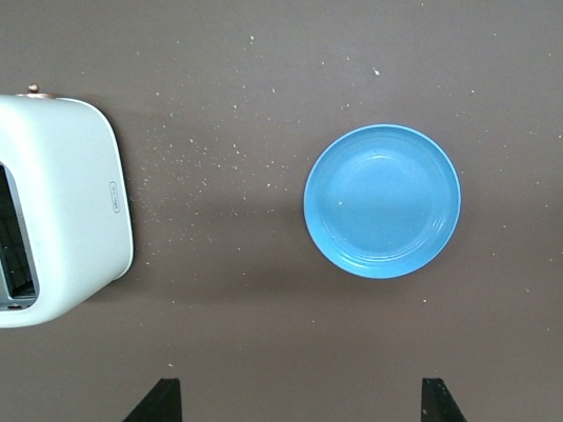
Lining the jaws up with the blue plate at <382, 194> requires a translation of 7.9 centimetres right and 8.0 centimetres up.
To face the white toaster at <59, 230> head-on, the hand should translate 24.8 centimetres left and 4.4 centimetres up.
